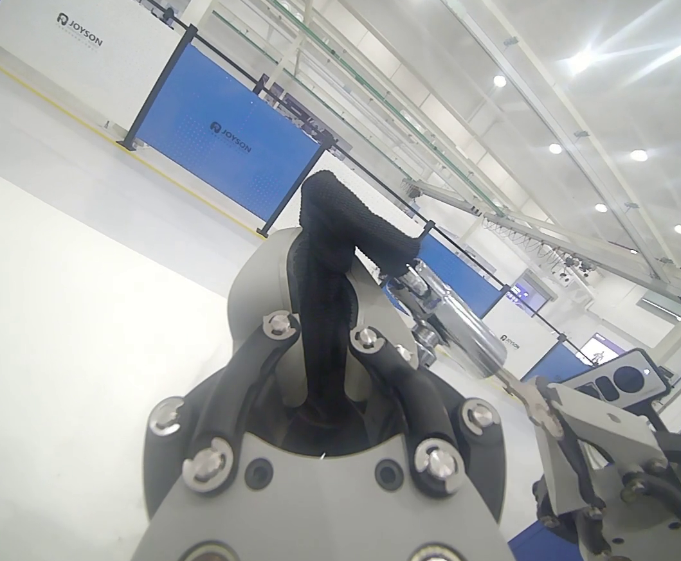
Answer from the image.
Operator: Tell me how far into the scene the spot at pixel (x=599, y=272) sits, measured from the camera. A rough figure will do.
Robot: Roughly 565 cm from the viewpoint.
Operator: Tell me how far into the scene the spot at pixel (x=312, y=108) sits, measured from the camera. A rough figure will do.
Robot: Roughly 558 cm from the viewpoint.
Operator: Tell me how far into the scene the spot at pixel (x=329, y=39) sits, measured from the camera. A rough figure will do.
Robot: Roughly 488 cm from the viewpoint.
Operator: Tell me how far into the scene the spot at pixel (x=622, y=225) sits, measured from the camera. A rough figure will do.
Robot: Roughly 440 cm from the viewpoint.
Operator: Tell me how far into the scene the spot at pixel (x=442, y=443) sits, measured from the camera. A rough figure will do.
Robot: Roughly 7 cm from the viewpoint.
